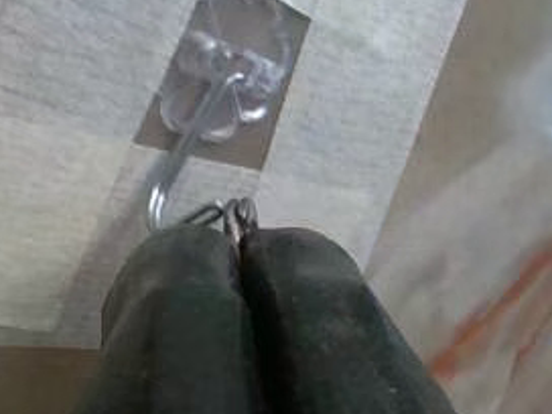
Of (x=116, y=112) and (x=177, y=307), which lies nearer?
(x=177, y=307)

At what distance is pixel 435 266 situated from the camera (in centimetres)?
16.9

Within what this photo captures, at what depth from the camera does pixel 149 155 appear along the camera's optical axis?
10.8cm

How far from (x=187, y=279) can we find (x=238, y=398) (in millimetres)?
23

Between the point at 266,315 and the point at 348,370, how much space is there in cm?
1.5

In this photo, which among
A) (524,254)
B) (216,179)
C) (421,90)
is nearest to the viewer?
(216,179)

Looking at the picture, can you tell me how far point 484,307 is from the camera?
19.0cm

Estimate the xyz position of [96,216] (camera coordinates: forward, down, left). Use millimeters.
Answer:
(106, 1, 24)

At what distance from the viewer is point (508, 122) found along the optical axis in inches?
6.36

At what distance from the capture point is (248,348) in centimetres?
7.2

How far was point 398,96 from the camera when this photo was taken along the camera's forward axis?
13.6 centimetres

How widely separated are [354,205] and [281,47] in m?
0.037

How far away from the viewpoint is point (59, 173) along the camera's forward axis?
10.0cm

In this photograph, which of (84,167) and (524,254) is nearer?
(84,167)

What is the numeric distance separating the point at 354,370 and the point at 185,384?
14 millimetres

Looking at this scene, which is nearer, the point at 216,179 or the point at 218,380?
the point at 218,380

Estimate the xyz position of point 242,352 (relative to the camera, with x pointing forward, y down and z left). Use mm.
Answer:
(69, 12, 3)

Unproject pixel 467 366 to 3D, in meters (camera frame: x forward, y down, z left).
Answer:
(0.197, 0.037, -0.043)

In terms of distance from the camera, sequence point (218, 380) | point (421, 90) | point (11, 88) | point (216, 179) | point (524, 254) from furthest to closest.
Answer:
point (524, 254) → point (421, 90) → point (216, 179) → point (11, 88) → point (218, 380)

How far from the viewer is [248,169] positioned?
12.1cm

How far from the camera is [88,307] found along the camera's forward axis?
11.3 centimetres

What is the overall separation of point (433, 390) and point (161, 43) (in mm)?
56

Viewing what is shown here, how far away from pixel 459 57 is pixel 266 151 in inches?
1.61
